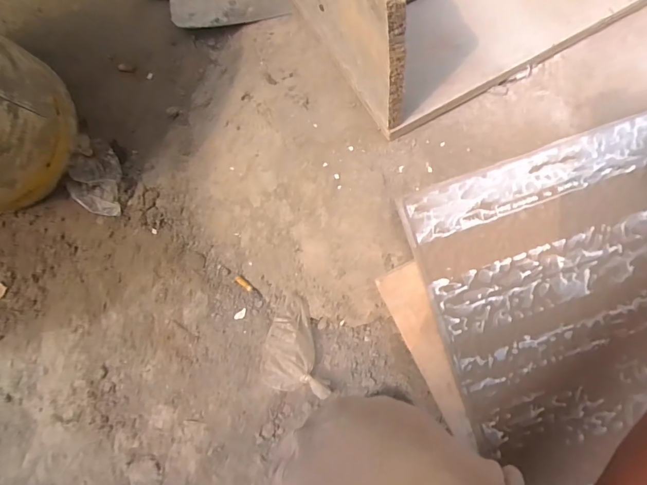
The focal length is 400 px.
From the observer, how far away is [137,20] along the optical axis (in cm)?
64.9

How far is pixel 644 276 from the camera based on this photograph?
415mm

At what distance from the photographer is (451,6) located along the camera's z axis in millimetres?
530

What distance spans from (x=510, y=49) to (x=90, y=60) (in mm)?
617

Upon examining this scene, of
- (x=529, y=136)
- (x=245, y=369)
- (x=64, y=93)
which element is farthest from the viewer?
(x=64, y=93)

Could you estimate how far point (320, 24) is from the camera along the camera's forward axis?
0.52 m

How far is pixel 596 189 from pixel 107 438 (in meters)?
0.67

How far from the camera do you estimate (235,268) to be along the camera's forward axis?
57.7 centimetres

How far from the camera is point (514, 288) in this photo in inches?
16.20

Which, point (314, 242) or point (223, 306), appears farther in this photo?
point (223, 306)

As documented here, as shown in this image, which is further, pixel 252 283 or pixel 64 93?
pixel 64 93

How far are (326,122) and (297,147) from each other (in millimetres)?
51

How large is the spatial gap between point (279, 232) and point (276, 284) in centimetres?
7.3

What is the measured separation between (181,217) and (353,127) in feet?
0.96

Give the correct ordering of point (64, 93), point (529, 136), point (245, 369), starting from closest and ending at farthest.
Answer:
point (529, 136), point (245, 369), point (64, 93)

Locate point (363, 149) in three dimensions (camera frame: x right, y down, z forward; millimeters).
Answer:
(49, -115, 497)

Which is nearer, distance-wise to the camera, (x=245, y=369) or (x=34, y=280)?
(x=245, y=369)

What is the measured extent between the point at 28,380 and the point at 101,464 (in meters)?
0.17

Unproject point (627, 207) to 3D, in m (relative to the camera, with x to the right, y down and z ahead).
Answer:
(0.311, -0.036, 0.410)

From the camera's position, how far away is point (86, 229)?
65.8 centimetres

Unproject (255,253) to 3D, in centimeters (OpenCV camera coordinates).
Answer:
(-9.6, 1.6, 56.2)

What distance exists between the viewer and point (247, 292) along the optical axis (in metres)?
0.56

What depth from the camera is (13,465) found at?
1.832 feet
